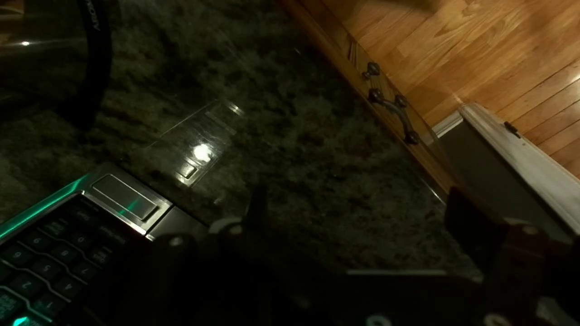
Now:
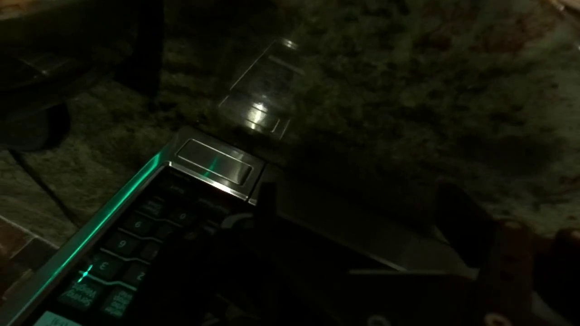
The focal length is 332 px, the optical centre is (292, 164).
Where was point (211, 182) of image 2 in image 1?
[117, 214]
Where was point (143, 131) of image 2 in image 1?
[68, 157]
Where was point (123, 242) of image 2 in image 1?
[18, 253]
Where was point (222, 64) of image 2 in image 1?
[152, 118]
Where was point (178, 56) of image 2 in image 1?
[115, 104]
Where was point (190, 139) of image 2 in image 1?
[108, 174]
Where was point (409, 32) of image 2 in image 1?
[295, 128]
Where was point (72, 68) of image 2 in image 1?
[15, 100]
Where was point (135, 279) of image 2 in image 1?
[21, 287]
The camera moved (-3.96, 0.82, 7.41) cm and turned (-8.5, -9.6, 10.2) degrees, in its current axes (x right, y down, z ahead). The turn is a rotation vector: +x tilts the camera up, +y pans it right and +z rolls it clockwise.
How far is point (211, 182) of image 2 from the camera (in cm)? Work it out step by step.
Match in image 1: (117, 214)
Lens distortion: small
Without the rotation = (117, 214) rotated by (8.5, 9.6, -10.2) degrees = (191, 186)
Shift in x = 191 - 211 = -20 px
Pixels from centre = 191 - 292 = -101 px
Depth = (focal length * move right - pixels from centre * move ahead) / shift = (332 * (-3.96) - (-101) * 7.41) / (-20) = (-1314.72 - (-748.41)) / (-20) = -566.31 / (-20) = 28.3 cm
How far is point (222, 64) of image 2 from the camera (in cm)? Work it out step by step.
Match in image 1: (152, 118)
Lens distortion: small
Without the rotation = (152, 118) rotated by (8.5, 9.6, -10.2) degrees = (201, 91)
Shift in y = 91 - 64 = 27 px
Pixels from centre = 91 - 164 = -73 px
Depth = (focal length * move down - pixels from centre * move ahead) / shift = (332 * 0.82 - (-73) * 7.41) / 27 = (272.24 - (-540.93)) / 27 = 813.17 / 27 = 30.1 cm
